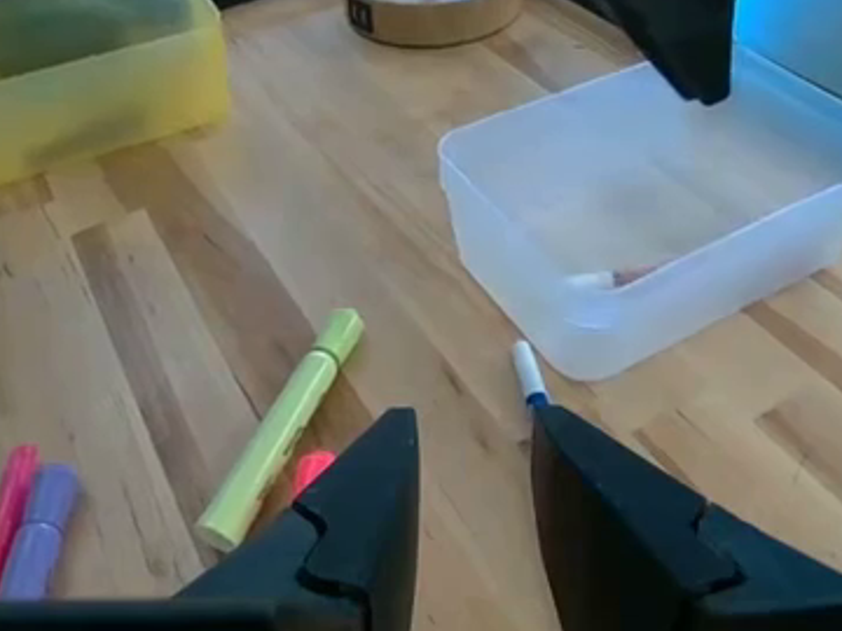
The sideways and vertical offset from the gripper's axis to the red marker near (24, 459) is 17.4 centimeters to the left and 11.6 centimeters down.
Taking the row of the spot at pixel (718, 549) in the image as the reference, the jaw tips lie above it.
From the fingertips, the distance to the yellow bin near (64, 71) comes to 41.8 centimeters.
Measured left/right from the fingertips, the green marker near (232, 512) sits 7.9 centimeters to the left.
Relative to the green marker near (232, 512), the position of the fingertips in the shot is higher.
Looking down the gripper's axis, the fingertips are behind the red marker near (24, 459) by 17.6 centimeters.
